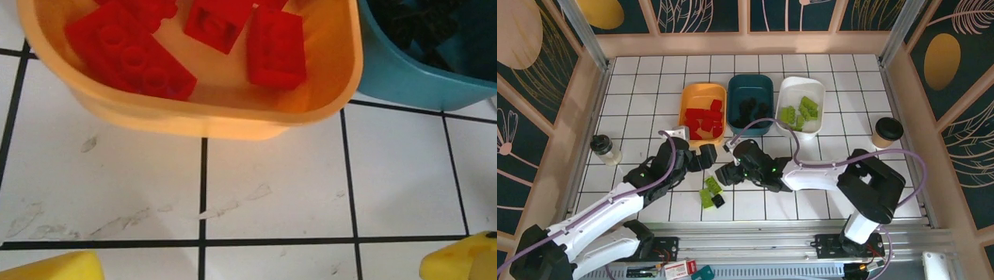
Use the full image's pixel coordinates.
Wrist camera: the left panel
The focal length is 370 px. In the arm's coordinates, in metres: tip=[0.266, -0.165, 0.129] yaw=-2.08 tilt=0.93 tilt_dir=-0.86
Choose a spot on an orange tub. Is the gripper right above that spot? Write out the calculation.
Orange tub: at (197, 119)
Where the gripper would land: (189, 278)
Error right in the image ≈ -0.014 m (measured parallel to the ground, though from here the point appears right of the landing spot)
Error up in the image ≈ 0.067 m
Image right, in the arm's axes = (cos(yaw), sin(yaw)) = (cos(-2.08), sin(-2.08)) = (-0.487, -0.873)
Image up, in the arm's axes = (-sin(yaw), cos(yaw)) = (0.873, -0.487)
Move = error right × image right + error up × image up = -0.014 × (-0.487, -0.873) + 0.067 × (0.873, -0.487) = (0.065, -0.020) m
Goal = tip + move = (0.266, -0.165) + (0.065, -0.020) = (0.331, -0.185) m
Distance to move = √(0.065² + (-0.020)²) = 0.068 m
Lined up (within 0.02 m)? 0.068 ≥ 0.02, so no
